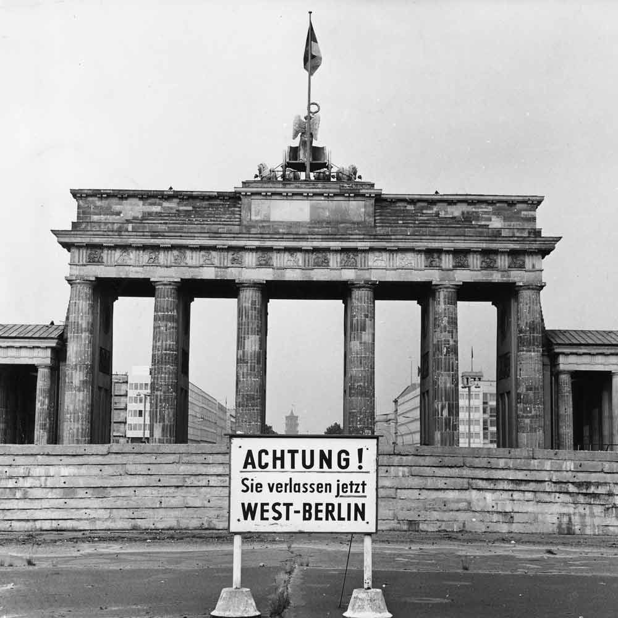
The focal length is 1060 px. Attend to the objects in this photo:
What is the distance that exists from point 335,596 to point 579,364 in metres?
49.3

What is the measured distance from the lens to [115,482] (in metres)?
38.3

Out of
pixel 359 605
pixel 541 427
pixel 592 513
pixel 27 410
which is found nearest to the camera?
pixel 359 605

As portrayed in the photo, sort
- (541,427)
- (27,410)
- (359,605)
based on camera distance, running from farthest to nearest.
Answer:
(27,410)
(541,427)
(359,605)

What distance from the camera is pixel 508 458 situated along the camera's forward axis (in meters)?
38.5

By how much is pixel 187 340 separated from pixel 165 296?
6487mm

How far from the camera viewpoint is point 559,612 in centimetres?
1817

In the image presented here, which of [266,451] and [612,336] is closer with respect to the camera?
[266,451]

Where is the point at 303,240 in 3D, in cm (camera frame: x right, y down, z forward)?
(-36, -427, 6575)

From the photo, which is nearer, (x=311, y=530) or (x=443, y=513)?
(x=311, y=530)

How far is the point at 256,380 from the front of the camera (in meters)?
65.4

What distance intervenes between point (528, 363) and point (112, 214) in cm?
2742

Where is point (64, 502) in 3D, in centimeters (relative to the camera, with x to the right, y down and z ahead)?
(-871, 691, 3778)

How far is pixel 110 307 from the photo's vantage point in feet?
234

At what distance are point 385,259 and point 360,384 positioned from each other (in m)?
7.99

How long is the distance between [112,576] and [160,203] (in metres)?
45.6

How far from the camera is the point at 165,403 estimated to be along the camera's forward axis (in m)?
64.6

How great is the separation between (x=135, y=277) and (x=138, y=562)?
1605 inches

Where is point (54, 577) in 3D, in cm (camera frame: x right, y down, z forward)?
(-548, 578, 2280)

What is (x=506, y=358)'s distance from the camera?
68.6m

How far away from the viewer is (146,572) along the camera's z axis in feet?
78.0

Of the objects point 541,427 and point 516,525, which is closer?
point 516,525

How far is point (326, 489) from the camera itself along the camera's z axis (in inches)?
676
